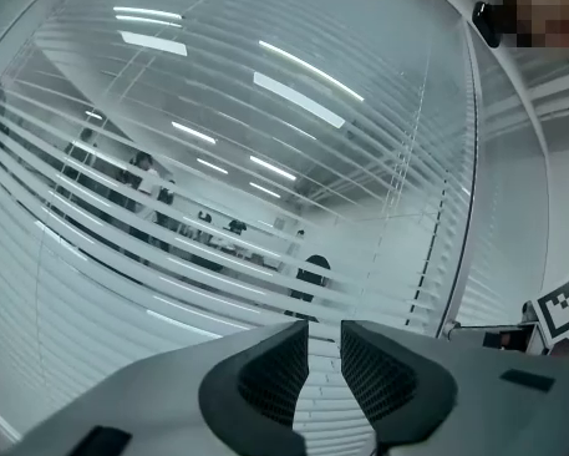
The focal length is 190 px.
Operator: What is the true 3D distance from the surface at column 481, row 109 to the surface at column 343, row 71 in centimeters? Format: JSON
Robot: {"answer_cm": 35.9}
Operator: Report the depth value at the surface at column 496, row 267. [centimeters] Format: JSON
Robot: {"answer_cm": 26.7}
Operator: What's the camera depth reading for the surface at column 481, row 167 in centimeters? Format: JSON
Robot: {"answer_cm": 20.6}
